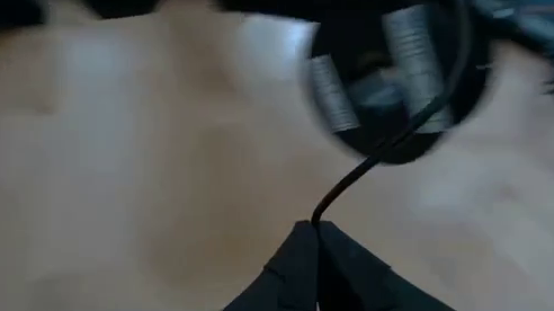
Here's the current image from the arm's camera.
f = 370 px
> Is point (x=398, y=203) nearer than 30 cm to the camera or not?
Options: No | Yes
Yes
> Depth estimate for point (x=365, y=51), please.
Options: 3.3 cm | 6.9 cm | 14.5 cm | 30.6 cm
14.5 cm
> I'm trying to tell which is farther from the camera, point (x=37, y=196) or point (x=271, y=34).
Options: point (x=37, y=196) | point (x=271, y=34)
point (x=271, y=34)
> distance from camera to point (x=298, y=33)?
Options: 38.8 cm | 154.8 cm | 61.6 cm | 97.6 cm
38.8 cm
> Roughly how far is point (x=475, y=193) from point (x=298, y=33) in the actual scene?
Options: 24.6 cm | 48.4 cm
24.6 cm
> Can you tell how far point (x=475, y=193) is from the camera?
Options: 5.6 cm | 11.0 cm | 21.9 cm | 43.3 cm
21.9 cm
